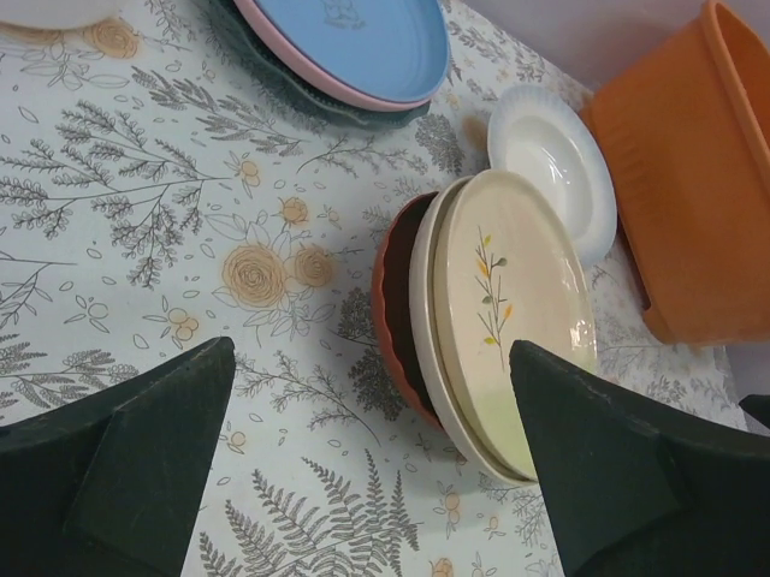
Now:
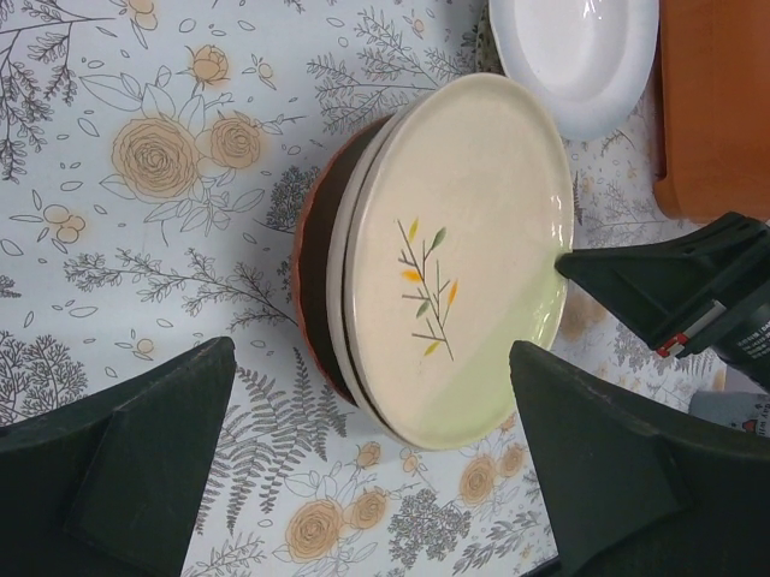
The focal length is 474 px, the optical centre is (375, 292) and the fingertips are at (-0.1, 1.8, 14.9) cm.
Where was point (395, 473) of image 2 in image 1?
out of view
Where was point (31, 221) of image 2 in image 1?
[158, 321]
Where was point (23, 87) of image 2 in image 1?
[166, 221]
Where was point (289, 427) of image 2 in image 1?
[365, 535]
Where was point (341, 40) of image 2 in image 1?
[385, 197]
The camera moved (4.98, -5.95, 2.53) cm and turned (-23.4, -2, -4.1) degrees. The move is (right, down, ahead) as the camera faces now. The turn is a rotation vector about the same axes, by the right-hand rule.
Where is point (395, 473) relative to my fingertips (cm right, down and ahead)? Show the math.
In image 1: out of view, so can't triangulate
Estimated depth ~ 33.2 cm
Right of the camera = (x - centre x) * depth / focal length = (395 - 375) * 33.2 / 474 = 1.4 cm
Down from the camera = (y - centre y) * depth / focal length = (473 - 292) * 33.2 / 474 = 12.7 cm
Offset = (right, down, depth) - fingertips = (1.4, 12.7, 33.2) - (-0.1, 1.8, 14.9) = (1.5, 10.9, 18.3) cm
If I closed now, would that point be between the fingertips? no
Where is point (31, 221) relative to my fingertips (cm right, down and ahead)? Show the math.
In image 1: (158, 321)
Lens distortion: small
With the camera's turn undone = (158, 321) rotated by (23.4, 2, 4.1) degrees = (170, 105)
Parallax in x = 170 - 31 = 139 px
Pixels from centre = 170 - 375 = -205 px
Depth = (focal length * move right - pixels from centre * move ahead) / parallax = (474 * 4.98 - (-205) * 2.53) / 139 = (2360.52 - (-518.65)) / 139 = 2879.17 / 139 = 20.7 cm
Right of the camera ~ -15.3 cm
Down from the camera ~ -3.2 cm
Offset = (right, down, depth) - fingertips = (-15.3, -3.2, 20.7) - (-0.1, 1.8, 14.9) = (-15.2, -5.0, 5.8) cm
If I closed now, would that point be between the fingertips? no
